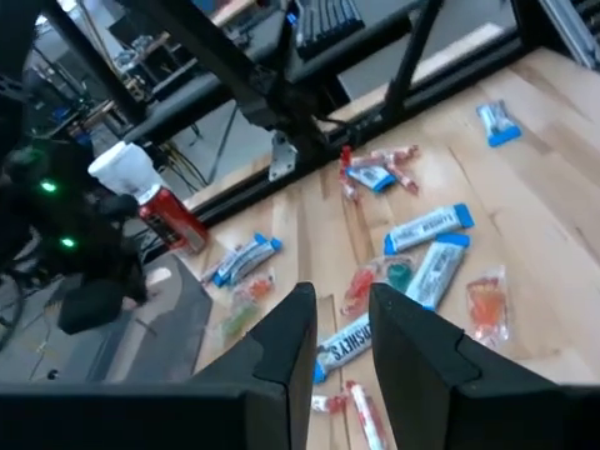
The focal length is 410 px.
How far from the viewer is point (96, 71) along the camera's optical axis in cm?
99.6

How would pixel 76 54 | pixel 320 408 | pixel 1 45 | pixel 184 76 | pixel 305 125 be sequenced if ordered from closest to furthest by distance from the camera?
pixel 320 408 < pixel 1 45 < pixel 305 125 < pixel 76 54 < pixel 184 76

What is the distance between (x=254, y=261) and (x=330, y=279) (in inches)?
5.33

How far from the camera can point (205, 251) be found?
674mm

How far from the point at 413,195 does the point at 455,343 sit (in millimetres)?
428

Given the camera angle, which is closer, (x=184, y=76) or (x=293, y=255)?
(x=293, y=255)

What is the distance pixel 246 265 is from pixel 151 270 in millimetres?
137

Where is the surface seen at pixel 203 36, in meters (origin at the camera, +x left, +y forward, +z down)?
(0.125, 0.523, -0.242)

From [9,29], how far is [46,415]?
17.67 inches

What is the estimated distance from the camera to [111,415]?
36 mm

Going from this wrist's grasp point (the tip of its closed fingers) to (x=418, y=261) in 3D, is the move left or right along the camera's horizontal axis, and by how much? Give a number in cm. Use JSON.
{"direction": "right", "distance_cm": 10.5}

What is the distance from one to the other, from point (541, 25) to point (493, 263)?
0.386 m

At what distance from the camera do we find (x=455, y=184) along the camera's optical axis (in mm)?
453

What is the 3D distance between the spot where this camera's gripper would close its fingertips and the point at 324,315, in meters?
0.320

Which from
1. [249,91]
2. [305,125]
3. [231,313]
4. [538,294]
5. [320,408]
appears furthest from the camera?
[305,125]

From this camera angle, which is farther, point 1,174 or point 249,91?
point 249,91

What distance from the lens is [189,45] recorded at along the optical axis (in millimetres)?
527

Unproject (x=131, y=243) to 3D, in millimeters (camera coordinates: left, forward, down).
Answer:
(201, 487, 22)

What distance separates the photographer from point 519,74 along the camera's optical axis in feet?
1.792

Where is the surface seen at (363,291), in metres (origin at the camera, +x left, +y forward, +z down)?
(-0.062, 0.397, 0.066)

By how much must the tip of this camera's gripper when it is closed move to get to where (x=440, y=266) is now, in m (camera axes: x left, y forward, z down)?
(-0.116, 0.257, 0.018)

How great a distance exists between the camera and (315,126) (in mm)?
649

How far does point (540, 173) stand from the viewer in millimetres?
396

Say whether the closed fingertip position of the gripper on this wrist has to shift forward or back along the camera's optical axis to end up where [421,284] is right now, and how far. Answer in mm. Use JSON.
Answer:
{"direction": "forward", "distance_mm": 255}

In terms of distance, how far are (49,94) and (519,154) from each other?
15.557 feet

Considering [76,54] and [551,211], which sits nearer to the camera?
[551,211]

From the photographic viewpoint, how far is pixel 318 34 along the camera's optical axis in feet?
3.012
